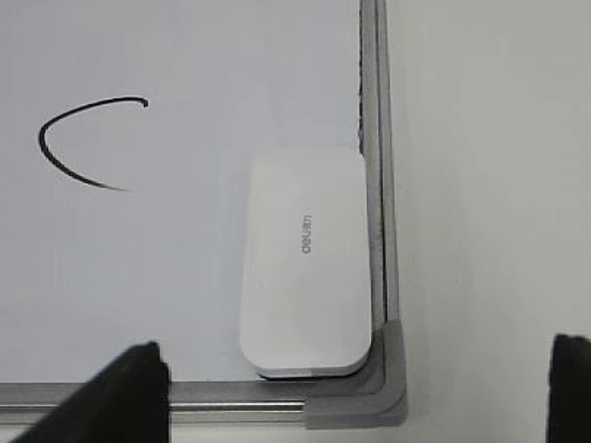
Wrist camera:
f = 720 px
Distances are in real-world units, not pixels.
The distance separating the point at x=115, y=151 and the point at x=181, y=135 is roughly 1.5 in.
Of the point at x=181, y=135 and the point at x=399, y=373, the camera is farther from the point at x=181, y=135.
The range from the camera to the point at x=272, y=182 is 15.5 in.
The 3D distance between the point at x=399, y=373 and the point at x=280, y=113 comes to 7.5 in.
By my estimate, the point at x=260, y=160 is 15.9 in from the camera.
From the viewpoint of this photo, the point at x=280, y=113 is 17.7 in away.
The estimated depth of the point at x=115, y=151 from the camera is 17.4 in.
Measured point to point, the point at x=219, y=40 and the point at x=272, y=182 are 5.8 in apart.
